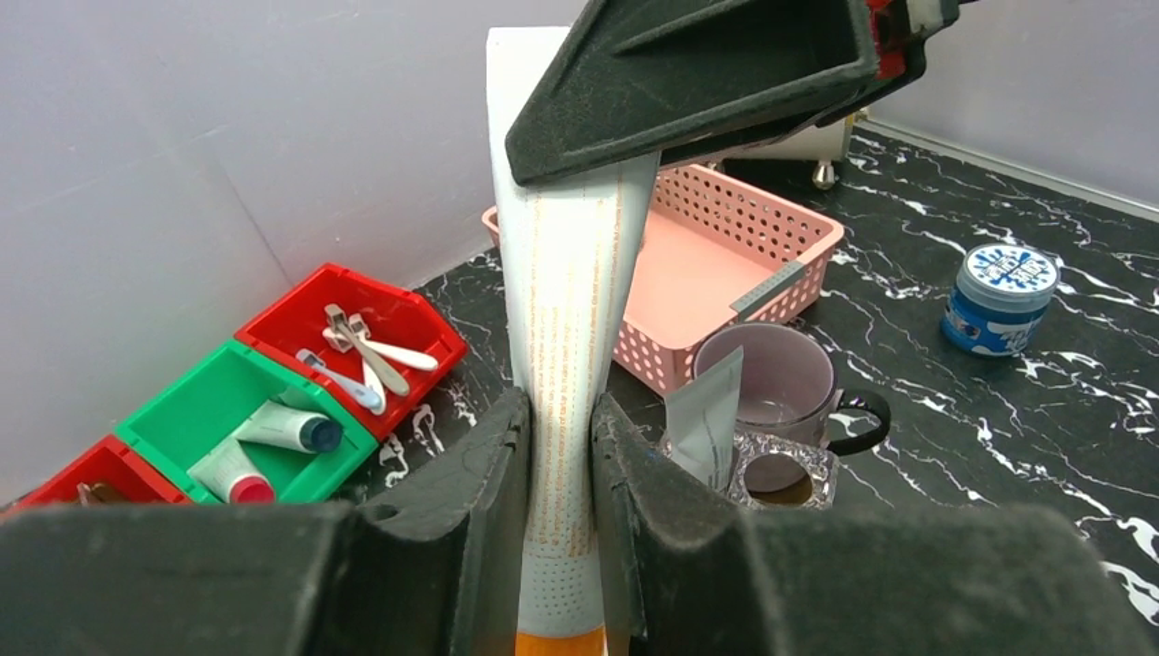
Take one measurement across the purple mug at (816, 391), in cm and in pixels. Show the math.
Actual size ≈ 11.9 cm
Opposite edges: (694, 367), (889, 406)
Size in pixels = √((889 - 694)² + (406 - 367)²) = 199 px
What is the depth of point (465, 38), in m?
0.601
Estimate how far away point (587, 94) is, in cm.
13.8
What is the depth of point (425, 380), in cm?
52.2
